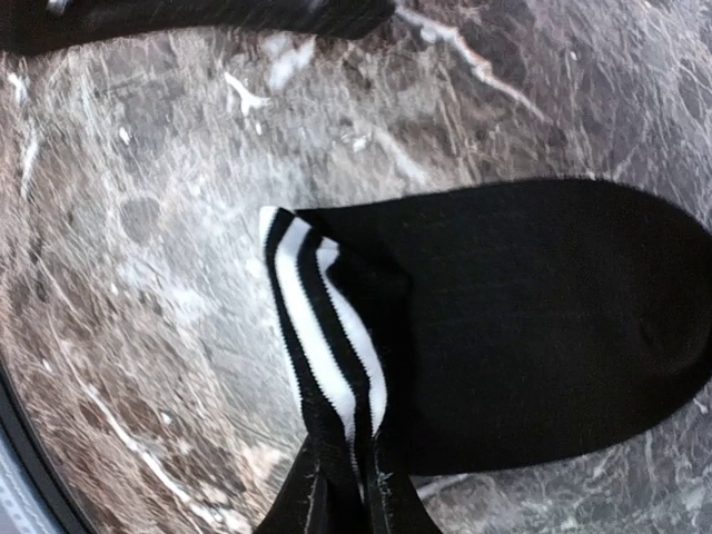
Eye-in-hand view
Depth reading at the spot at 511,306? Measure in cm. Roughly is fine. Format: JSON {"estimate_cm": 9}
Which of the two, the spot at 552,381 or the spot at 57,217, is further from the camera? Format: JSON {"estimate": "spot at 57,217"}
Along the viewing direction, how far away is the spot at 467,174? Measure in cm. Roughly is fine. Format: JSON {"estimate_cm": 9}
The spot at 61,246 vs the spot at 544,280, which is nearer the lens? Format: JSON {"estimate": "spot at 544,280"}
